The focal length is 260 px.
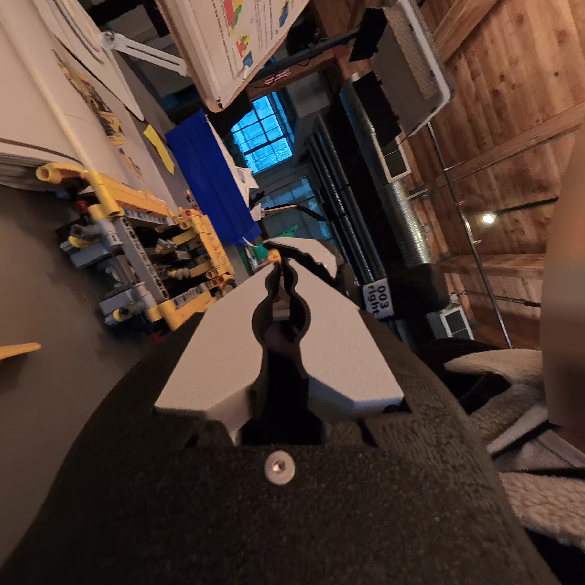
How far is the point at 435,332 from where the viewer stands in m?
4.205

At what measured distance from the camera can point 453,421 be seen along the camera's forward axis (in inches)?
2.50

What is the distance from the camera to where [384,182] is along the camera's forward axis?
363.2 cm

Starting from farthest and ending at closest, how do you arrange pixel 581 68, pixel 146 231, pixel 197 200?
pixel 581 68 > pixel 197 200 > pixel 146 231

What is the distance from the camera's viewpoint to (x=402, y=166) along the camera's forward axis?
347.7 cm

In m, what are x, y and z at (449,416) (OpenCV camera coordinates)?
(0.038, 0.030, 0.065)

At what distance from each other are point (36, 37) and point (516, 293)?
180.39 inches

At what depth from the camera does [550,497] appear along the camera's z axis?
0.200 metres

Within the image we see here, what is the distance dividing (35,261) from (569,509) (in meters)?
0.375

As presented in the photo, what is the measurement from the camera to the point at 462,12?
2166 mm

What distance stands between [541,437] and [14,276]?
0.443m

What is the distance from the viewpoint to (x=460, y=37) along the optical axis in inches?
99.09

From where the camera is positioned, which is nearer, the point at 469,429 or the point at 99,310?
the point at 469,429

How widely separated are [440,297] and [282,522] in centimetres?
23.1

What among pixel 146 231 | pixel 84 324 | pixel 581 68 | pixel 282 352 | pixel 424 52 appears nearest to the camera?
pixel 84 324

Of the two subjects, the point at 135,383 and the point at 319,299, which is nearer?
the point at 135,383

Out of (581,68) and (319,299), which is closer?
(319,299)

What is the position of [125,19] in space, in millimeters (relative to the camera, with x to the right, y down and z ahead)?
(-1964, -3207, 2925)

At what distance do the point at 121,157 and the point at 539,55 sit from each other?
11.145 feet

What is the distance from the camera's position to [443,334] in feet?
13.121

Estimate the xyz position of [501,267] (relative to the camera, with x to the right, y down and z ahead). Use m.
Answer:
(2.404, -0.291, 3.064)

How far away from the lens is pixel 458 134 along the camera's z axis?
3.196 meters

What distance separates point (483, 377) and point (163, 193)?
506 millimetres
